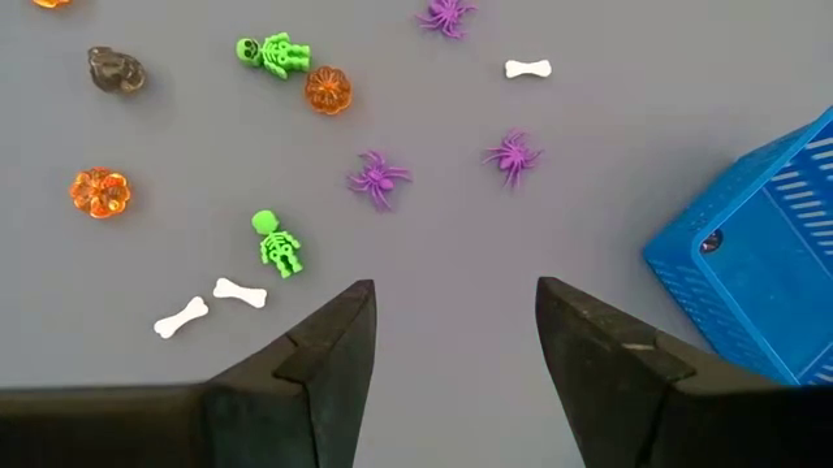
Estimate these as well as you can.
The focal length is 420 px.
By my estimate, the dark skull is 194 mm from the camera.
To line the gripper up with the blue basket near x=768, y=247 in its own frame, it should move 201 mm right and 39 mm down.
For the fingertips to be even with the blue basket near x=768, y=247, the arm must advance 136 mm.
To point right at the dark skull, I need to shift 150 mm left and 60 mm up.
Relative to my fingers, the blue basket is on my right.
